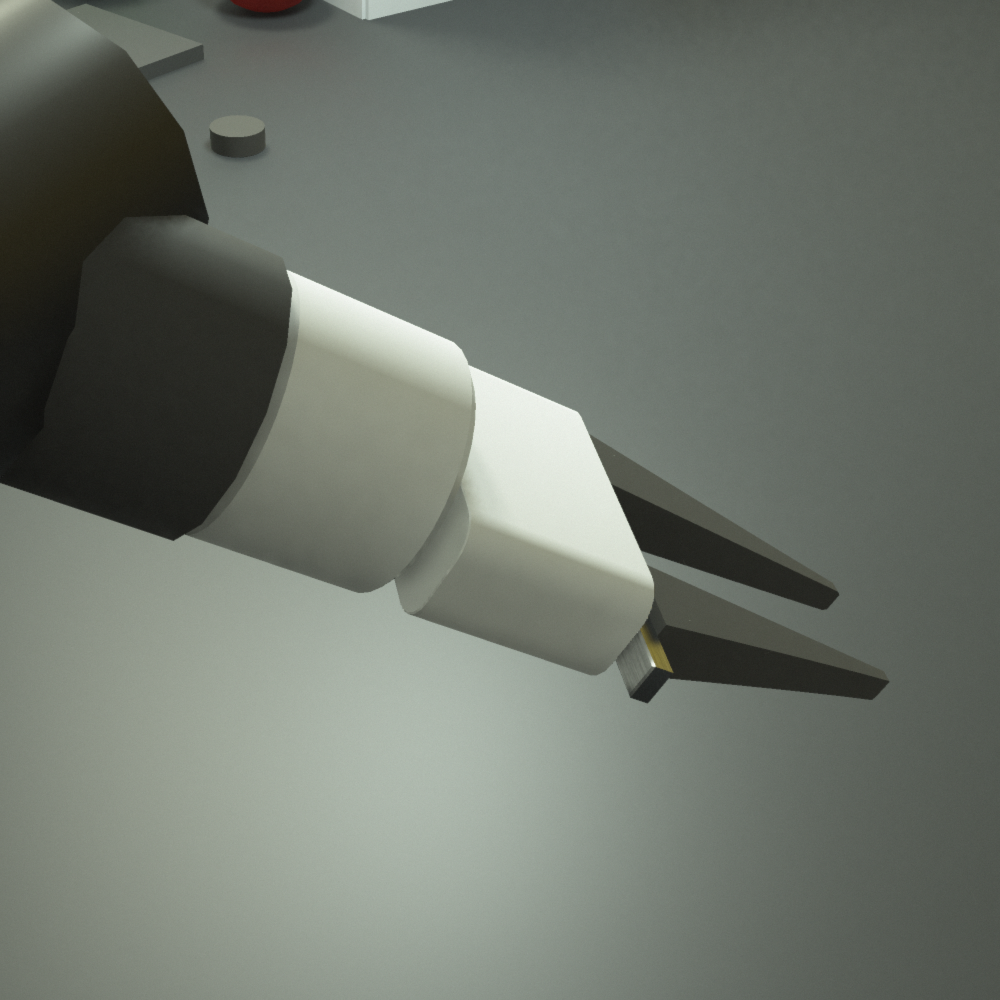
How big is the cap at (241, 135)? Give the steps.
Actual size ≈ 3.0 cm
Edge pixels: (210, 138), (264, 134)
Apparent size = √((264 - 210)² + (138 - 134)²) = 54 px
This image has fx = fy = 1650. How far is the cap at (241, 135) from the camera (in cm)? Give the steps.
Distance from the camera = focal length · actual size / apparent size = 1650 · 3.0 / 54 = 91.7 cm
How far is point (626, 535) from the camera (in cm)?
38.4
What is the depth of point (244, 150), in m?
0.91
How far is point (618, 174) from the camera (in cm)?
91.7
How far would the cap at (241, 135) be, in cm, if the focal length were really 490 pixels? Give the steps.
Distance from the camera = focal length · actual size / apparent size = 490 · 3.0 / 54 = 27.2 cm
